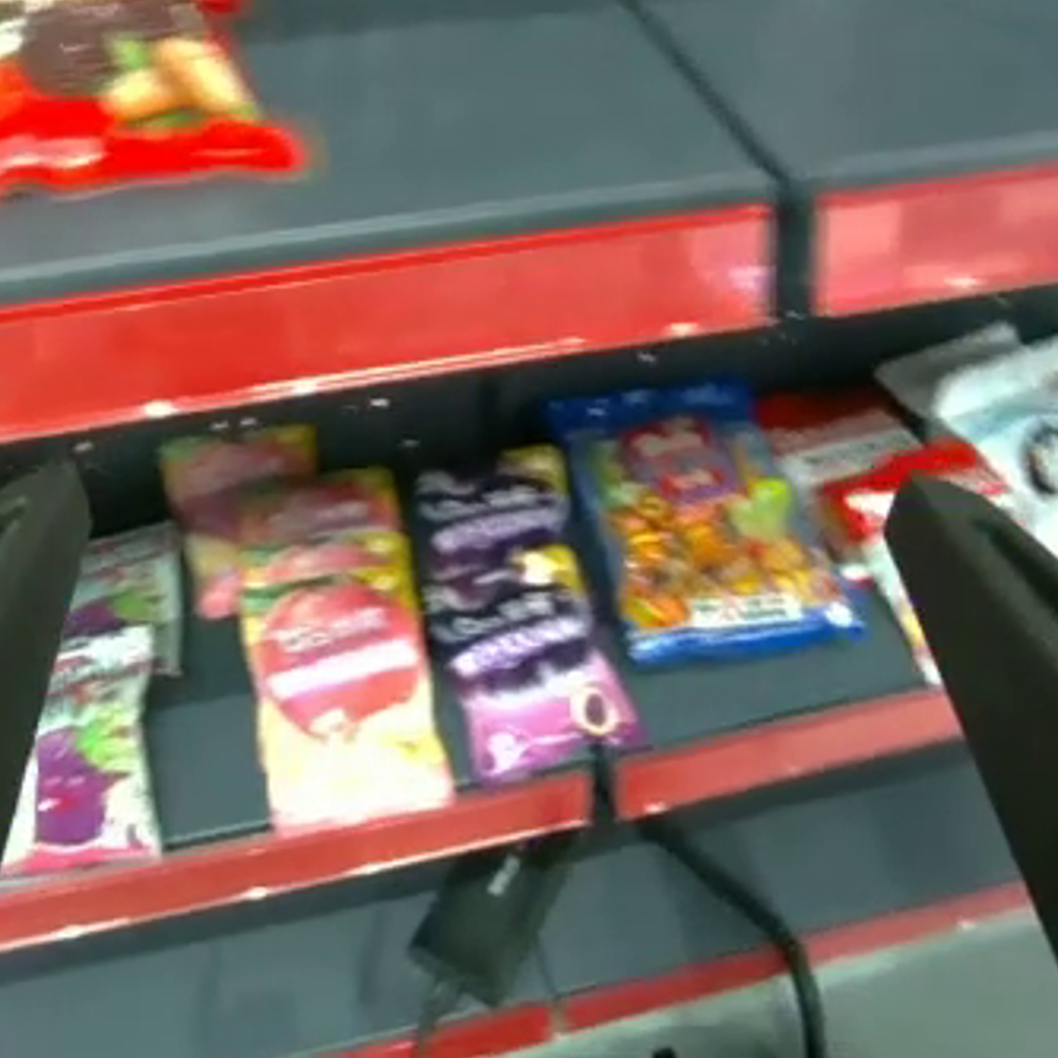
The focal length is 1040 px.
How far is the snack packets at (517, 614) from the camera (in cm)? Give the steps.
Real span ≈ 11.1 cm
Opposite edges: (428, 635), (586, 599)
Span in pixels = sqrt((586 - 428)^2 + (635 - 599)^2) = 162 px
Distance = focal length * real span / span in pixels = 1040 * 11.1 / 162 = 71.3 cm
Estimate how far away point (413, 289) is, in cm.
32.3
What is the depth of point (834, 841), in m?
1.038
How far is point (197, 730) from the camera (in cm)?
67.1
